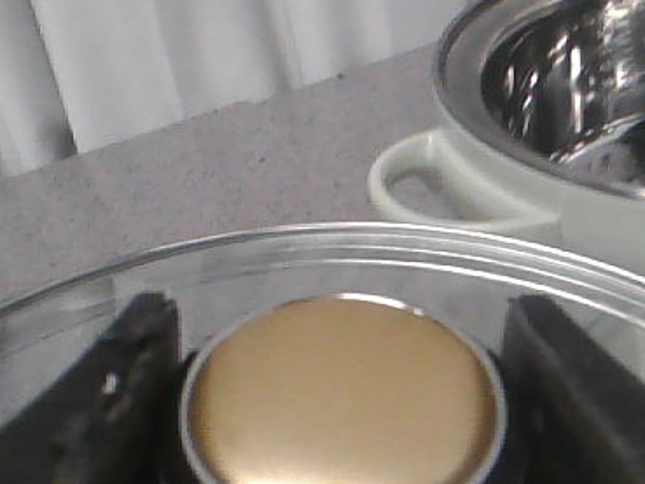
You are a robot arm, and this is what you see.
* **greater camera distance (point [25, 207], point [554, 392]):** point [25, 207]
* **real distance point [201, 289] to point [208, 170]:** 37.4 centimeters
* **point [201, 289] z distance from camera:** 21.6 centimeters
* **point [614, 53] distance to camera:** 40.3 centimeters
